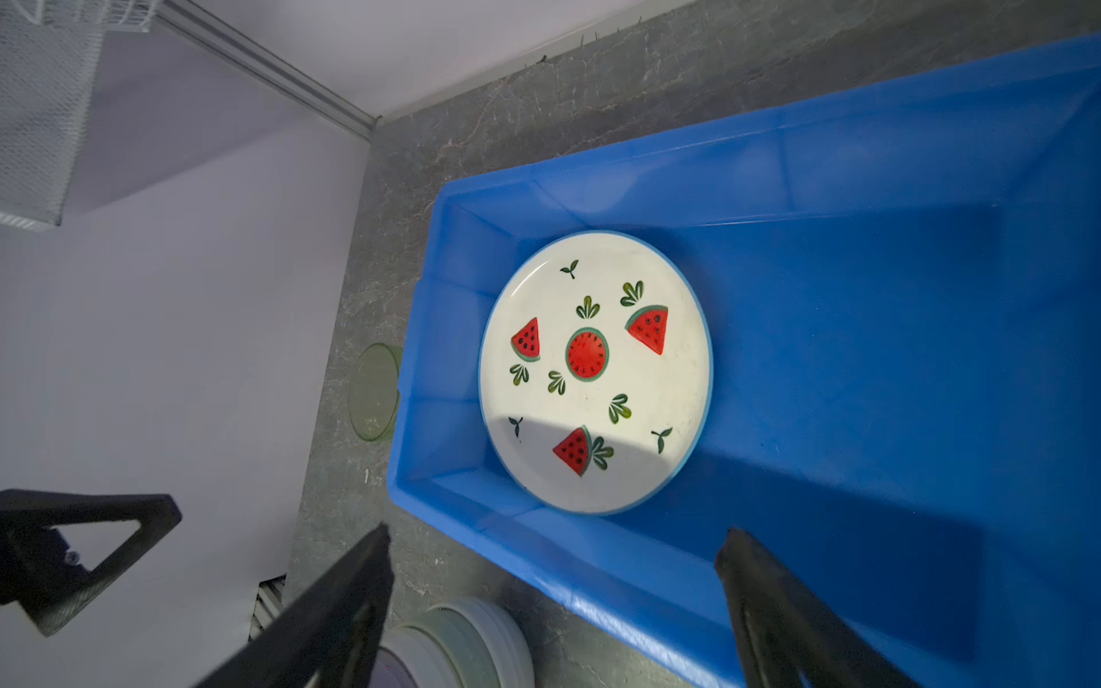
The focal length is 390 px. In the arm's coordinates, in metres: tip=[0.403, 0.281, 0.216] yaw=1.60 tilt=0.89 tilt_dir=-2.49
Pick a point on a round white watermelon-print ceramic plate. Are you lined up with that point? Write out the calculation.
Round white watermelon-print ceramic plate: at (594, 366)
Where the gripper would land if it went straight down: (730, 472)
Error right in the image: about -0.091 m
Error up in the image: about 0.071 m
Image right, in the arm's axes = (cos(yaw), sin(yaw)) = (cos(1.60), sin(1.60)) = (-0.029, 1.000)
Image up, in the arm's axes = (-sin(yaw), cos(yaw)) = (-1.000, -0.029)
Move = error right * image right + error up * image up = -0.091 * (-0.029, 1.000) + 0.071 * (-1.000, -0.029) = (-0.068, -0.093) m
New position = tip + move = (0.403, 0.281) + (-0.068, -0.093) = (0.335, 0.188) m
Length of the move = sqrt((-0.068)^2 + (-0.093)^2) = 0.115 m
Lined up (within 0.02 m)? 0.115 >= 0.02, so no
